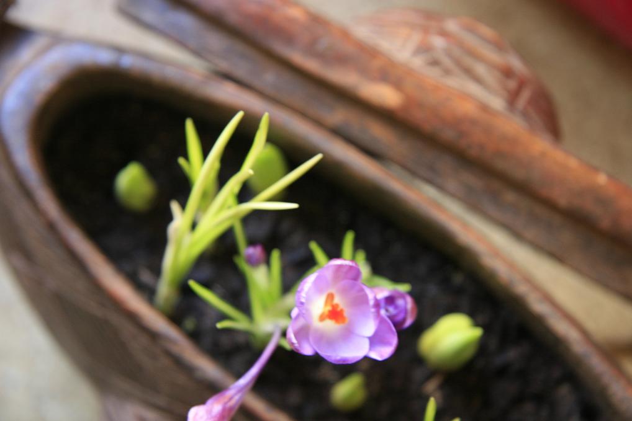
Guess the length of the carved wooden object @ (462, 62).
Approximately 11.7 cm
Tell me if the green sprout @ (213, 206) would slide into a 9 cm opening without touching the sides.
Yes
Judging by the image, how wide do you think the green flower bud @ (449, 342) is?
Approximately 2.3 cm
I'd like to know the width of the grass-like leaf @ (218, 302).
Approximately 0.4 cm
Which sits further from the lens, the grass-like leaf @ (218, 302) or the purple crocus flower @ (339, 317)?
The grass-like leaf
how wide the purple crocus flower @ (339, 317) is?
Approximately 3.9 cm
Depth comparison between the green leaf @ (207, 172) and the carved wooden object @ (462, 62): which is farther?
The carved wooden object
